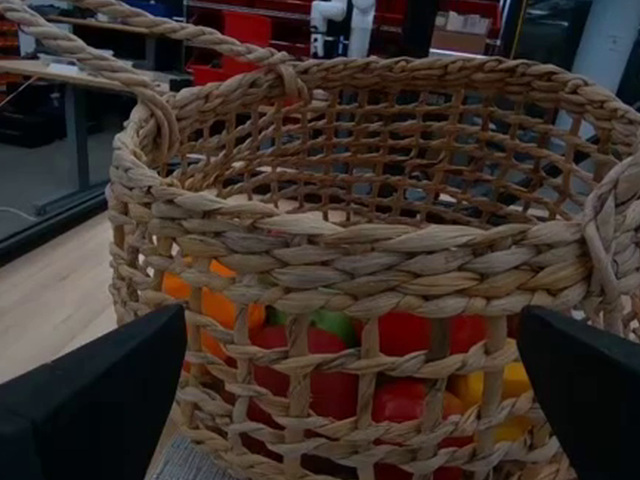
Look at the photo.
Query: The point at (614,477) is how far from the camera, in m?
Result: 0.079 m.
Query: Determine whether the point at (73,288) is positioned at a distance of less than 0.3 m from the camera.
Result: Nope.
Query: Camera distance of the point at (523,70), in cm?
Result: 32.4 cm.
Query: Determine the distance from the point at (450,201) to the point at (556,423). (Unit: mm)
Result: 316 mm.
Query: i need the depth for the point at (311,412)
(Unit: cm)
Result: 18.2 cm.
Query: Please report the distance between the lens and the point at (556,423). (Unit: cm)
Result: 9.3 cm.
